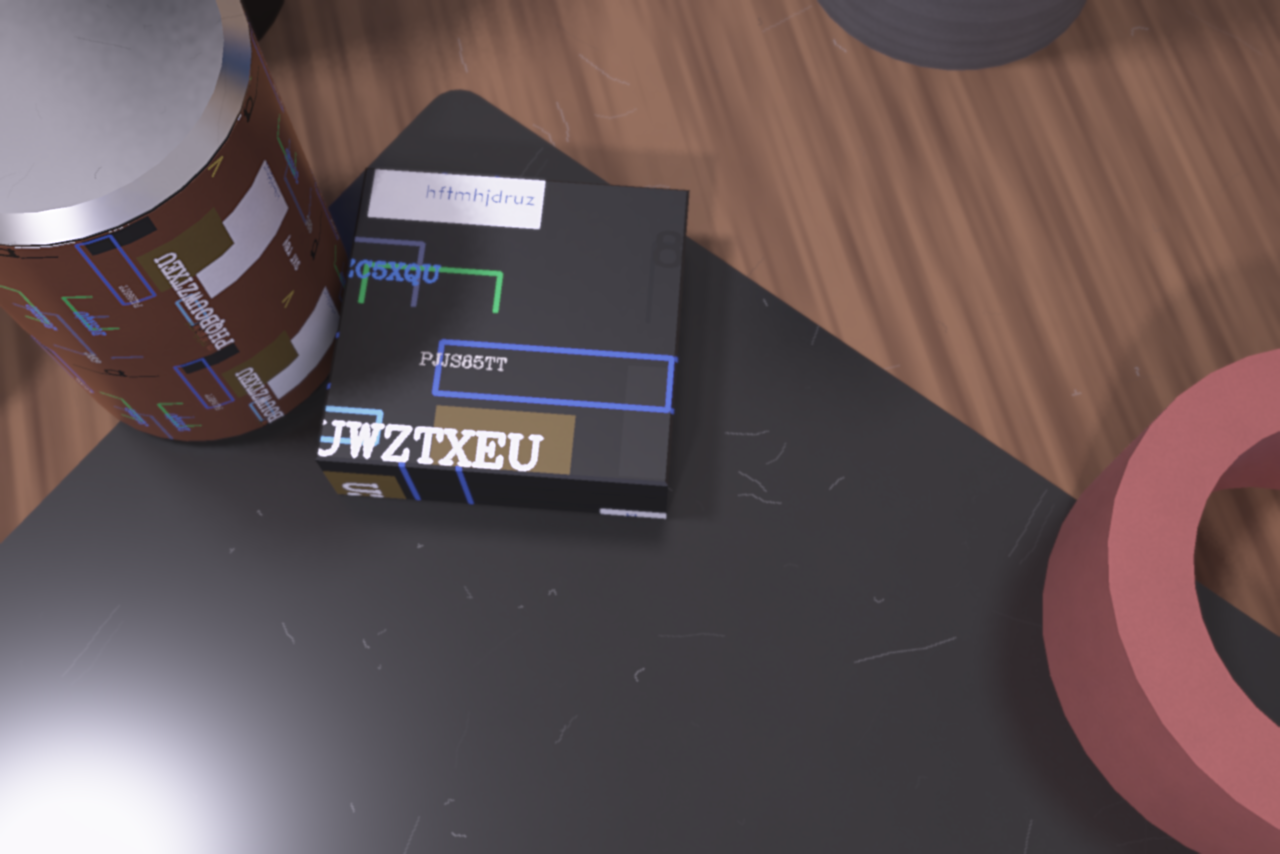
**Question:** Next, the distance between the box @ (508, 343) and point (207, 127). In inches, please. Digits only.
**Answer:** 4

**Question:** Next, the distance between point (1182, 675) and point (69, 223). In inches, please. Digits only.
**Answer:** 9

**Question:** Next, the distance between point (271, 164) and point (173, 132). In inches, please. Digits only.
**Answer:** 1

**Question:** Next, the distance between point (164, 263) and point (578, 454). In inches, please. Digits only.
**Answer:** 4

**Question:** distance from camera to point (271, 164) (inches)? Digits only.
**Answer:** 11

